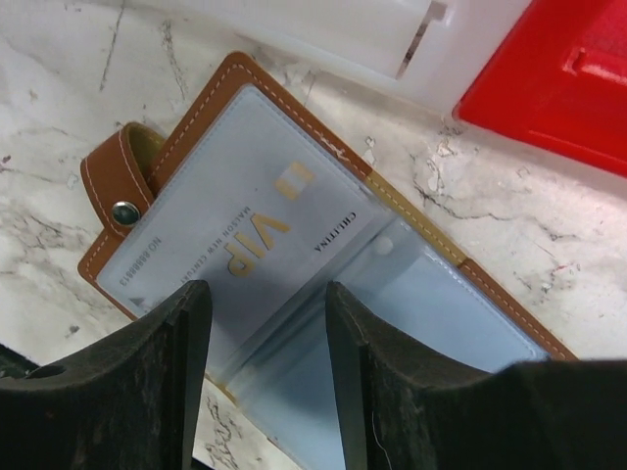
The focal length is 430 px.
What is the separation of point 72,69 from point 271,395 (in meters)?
0.138

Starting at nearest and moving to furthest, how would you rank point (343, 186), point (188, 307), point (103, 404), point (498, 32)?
point (103, 404) → point (498, 32) → point (188, 307) → point (343, 186)

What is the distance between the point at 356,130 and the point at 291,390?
9.5 centimetres

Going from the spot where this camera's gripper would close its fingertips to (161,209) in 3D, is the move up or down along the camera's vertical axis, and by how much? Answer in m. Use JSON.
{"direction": "up", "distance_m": 0.028}

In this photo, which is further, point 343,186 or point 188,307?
point 343,186

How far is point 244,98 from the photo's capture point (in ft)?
0.410

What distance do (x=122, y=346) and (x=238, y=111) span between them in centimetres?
7.5

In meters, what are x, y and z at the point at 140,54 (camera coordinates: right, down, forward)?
(-0.059, -0.062, 0.141)

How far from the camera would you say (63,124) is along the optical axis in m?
0.149

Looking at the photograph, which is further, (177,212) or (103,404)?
(177,212)

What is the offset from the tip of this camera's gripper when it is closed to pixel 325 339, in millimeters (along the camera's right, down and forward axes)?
(21, 17, 1)

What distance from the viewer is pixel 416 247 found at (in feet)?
0.468

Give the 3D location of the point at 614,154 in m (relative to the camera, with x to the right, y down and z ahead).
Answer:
(0.070, -0.019, 0.103)

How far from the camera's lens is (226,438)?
178mm

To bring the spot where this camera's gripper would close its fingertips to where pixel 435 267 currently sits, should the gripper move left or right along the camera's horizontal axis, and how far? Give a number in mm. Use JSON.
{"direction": "right", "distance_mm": 57}

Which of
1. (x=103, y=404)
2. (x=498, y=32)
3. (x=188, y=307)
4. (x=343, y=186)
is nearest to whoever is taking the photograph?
(x=103, y=404)

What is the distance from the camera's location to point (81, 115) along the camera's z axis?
14.8 centimetres

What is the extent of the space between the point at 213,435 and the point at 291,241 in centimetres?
9.9

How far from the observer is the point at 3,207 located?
160 mm

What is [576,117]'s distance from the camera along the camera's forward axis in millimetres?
97

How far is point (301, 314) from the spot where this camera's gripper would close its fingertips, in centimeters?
1.5

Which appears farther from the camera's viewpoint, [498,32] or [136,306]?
[136,306]

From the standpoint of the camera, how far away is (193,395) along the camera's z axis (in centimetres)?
11.8

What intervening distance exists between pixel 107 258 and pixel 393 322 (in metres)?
0.103

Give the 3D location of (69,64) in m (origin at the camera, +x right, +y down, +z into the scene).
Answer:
(-0.086, -0.061, 0.143)

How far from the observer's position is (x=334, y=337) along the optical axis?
123mm

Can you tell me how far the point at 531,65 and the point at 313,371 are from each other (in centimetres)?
11.4
